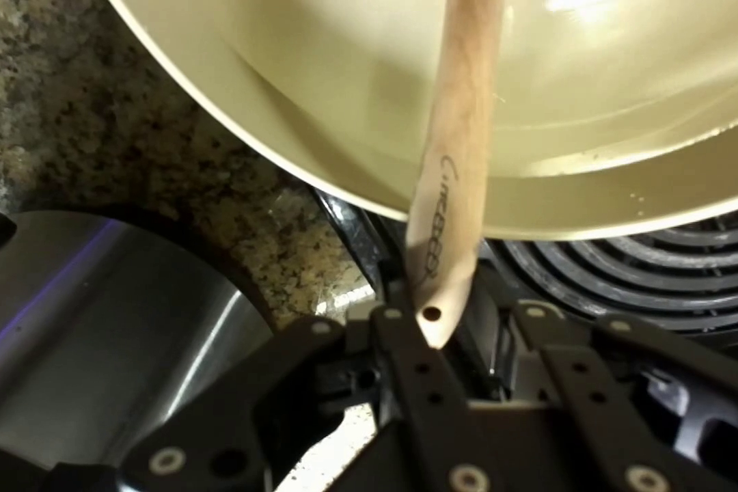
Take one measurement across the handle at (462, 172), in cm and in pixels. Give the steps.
True size: about 1.9 cm
Edges: (422, 169), (486, 175)
Size in pixels = sqrt((486 - 422)^2 + (175 - 169)^2) = 64 px
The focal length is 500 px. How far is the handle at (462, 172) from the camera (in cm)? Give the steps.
Depth = focal length * true size / size in pixels = 500 * 1.9 / 64 = 14.8 cm
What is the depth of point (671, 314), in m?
0.241
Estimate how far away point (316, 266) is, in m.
0.328
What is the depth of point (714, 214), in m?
0.153
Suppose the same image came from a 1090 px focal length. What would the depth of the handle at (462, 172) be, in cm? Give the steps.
Depth = focal length * true size / size in pixels = 1090 * 1.9 / 64 = 32.4 cm
